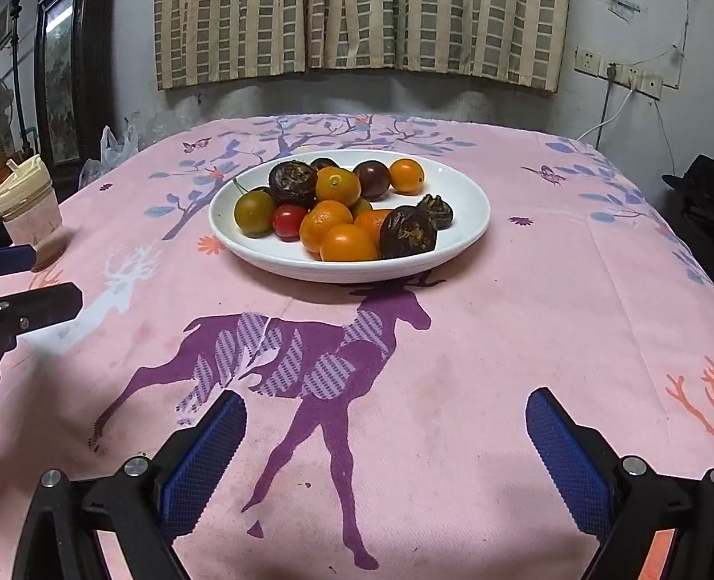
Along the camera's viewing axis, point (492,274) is 25.6 cm out.
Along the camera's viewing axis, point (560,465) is 7.7 cm out.
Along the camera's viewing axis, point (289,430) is 16.8 cm out.
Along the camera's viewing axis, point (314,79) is 104.3 cm out.
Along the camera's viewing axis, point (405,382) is 18.8 cm out.
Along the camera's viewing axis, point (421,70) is 87.4 cm out.
